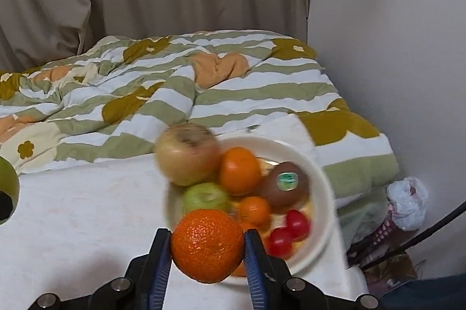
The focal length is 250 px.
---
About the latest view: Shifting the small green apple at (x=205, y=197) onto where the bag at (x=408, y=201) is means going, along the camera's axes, 57.6 cm right, 5.5 cm down and 28.1 cm forward.
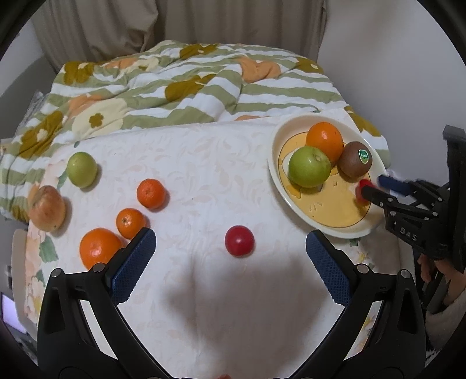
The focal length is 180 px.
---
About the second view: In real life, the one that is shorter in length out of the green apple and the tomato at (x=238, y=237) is the tomato.
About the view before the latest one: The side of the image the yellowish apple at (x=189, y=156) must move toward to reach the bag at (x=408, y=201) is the right.
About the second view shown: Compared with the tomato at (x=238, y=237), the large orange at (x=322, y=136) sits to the right in the photo.
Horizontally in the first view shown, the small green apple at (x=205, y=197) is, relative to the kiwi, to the left.
